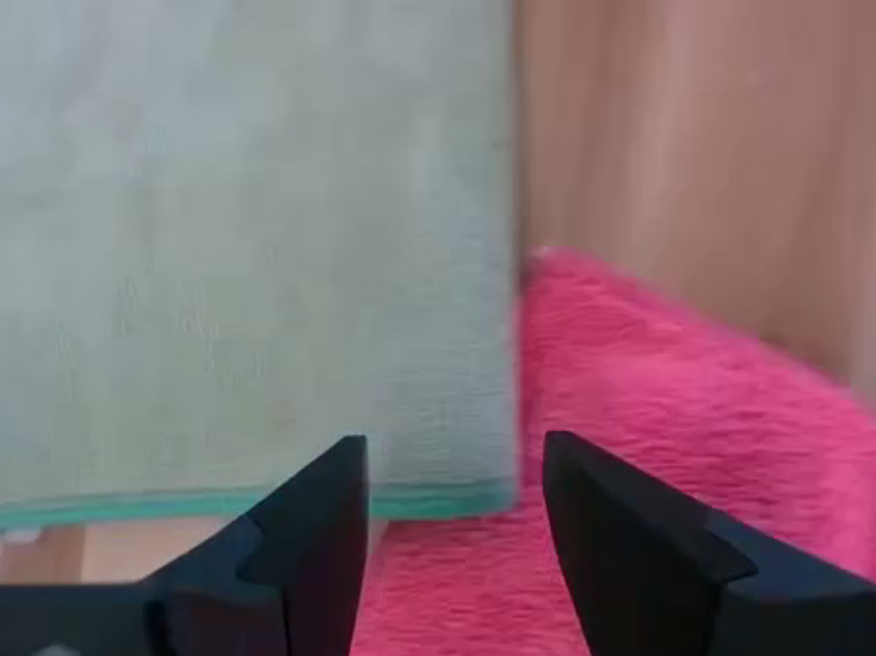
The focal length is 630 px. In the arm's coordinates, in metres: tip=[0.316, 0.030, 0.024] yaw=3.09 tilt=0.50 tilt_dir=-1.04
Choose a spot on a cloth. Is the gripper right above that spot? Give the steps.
Cloth: pixel (185, 279)
Where the gripper would land: (482, 445)
Gap right in the image ≈ -0.078 m
Gap up in the image ≈ 0.042 m
Image right, in the arm's axes = (cos(yaw), sin(yaw)) = (cos(3.09), sin(3.09)) = (-0.999, 0.052)
Image up, in the arm's axes = (-sin(yaw), cos(yaw)) = (-0.052, -0.999)
Move = gap right × image right + gap up × image up = -0.078 × (-0.999, 0.052) + 0.042 × (-0.052, -0.999) = (0.076, -0.046) m
Goal = tip + move = (0.316, 0.030) + (0.076, -0.046) = (0.392, -0.016) m
Length of the move = √(0.076² + (-0.046)²) = 0.089 m
Lined up (within 0.02 m)? 0.089 ≥ 0.02, so no
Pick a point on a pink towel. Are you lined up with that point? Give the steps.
Pink towel: pixel (644, 378)
Where the gripper would land: (482, 445)
Gap right in the image ≈ 0.034 m
Gap up in the image ≈ 0.015 m
Image right, in the arm's axes = (cos(yaw), sin(yaw)) = (cos(3.09), sin(3.09)) = (-0.999, 0.052)
Image up, in the arm's axes = (-sin(yaw), cos(yaw)) = (-0.052, -0.999)
Move = gap right × image right + gap up × image up = 0.034 × (-0.999, 0.052) + 0.015 × (-0.052, -0.999) = (-0.035, -0.013) m
Goal = tip + move = (0.316, 0.030) + (-0.035, -0.013) = (0.281, 0.017) m
Length of the move = √((-0.035)² + (-0.013)²) = 0.037 m
Lined up (within 0.02 m)? 0.037 ≥ 0.02, so no
